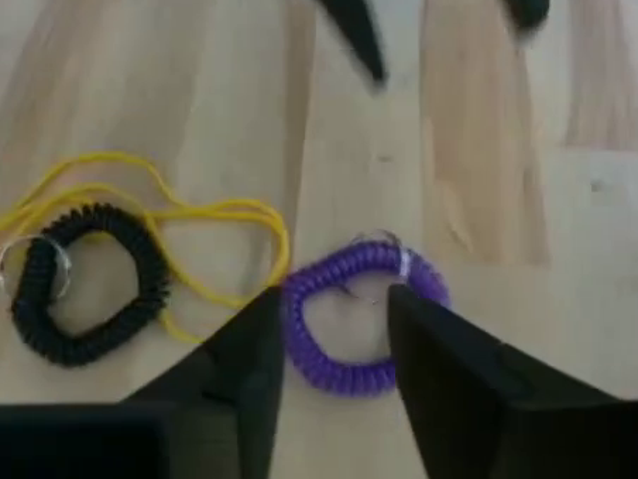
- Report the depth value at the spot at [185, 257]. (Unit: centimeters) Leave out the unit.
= 15.5
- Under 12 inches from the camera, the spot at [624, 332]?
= yes
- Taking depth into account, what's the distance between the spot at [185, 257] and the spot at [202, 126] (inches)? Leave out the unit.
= 2.1
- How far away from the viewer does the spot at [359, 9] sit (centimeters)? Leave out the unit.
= 10.1
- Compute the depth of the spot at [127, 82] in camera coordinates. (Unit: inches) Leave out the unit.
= 7.2
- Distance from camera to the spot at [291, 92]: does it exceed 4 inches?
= yes
